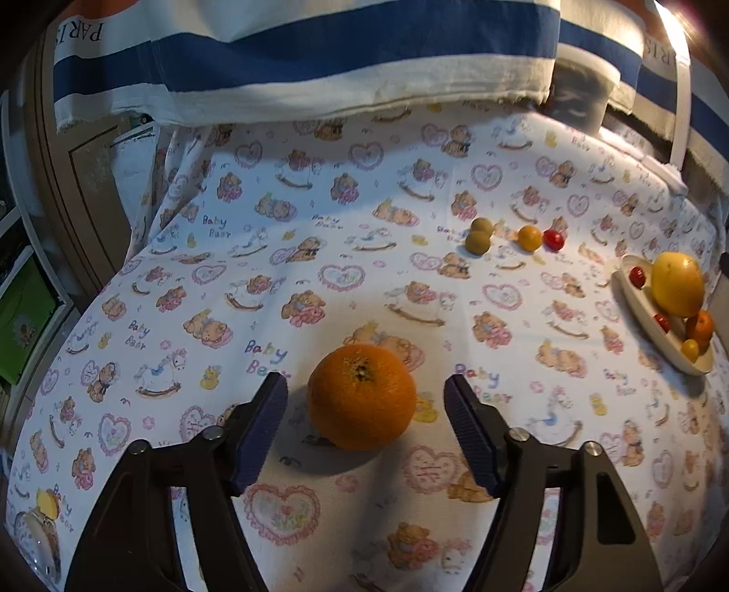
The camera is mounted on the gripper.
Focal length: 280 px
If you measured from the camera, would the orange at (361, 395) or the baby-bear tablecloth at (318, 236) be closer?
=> the orange
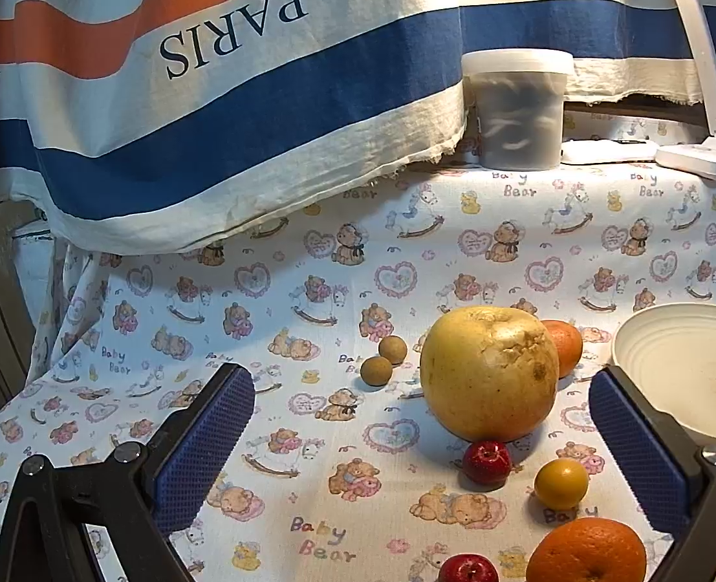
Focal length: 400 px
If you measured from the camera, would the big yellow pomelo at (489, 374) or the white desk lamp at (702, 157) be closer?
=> the big yellow pomelo
